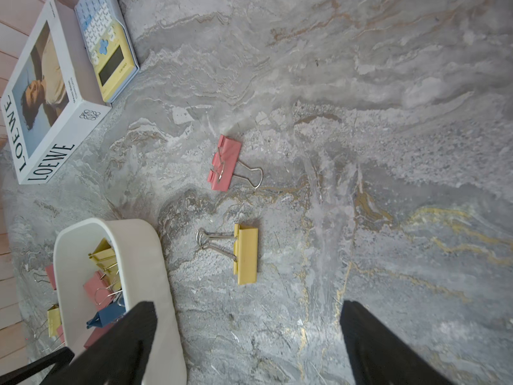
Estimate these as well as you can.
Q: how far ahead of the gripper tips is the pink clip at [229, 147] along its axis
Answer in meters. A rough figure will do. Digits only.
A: 0.15
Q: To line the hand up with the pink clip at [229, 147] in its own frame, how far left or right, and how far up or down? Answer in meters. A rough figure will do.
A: left by 0.02, up by 0.03
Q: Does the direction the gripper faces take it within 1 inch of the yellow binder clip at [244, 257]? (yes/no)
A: No
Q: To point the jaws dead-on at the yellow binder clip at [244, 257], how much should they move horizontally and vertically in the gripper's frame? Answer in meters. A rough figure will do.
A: left by 0.01, down by 0.06
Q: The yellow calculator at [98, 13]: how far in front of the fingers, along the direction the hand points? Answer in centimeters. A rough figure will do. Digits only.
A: 32
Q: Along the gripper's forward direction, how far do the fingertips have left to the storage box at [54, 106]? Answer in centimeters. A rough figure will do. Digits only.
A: 29
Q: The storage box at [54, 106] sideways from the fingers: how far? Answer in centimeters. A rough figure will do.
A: left by 31
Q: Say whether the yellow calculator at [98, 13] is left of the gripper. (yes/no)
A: Yes
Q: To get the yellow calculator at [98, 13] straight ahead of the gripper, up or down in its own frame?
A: up
